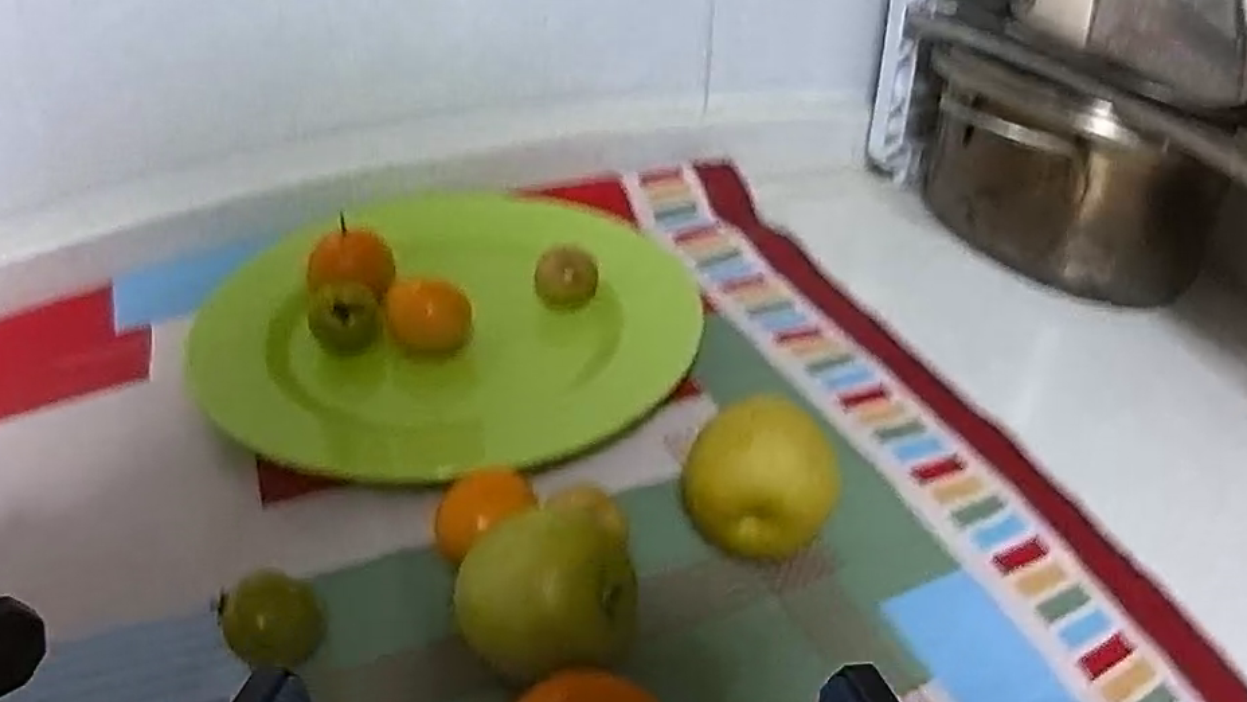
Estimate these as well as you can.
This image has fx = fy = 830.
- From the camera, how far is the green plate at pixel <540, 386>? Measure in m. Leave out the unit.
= 0.33
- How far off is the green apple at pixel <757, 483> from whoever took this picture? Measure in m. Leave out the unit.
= 0.24
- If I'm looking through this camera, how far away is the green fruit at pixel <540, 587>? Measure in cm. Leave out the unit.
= 20
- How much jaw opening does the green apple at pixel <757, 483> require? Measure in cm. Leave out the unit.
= 5
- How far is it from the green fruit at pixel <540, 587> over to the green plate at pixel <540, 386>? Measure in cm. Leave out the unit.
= 14
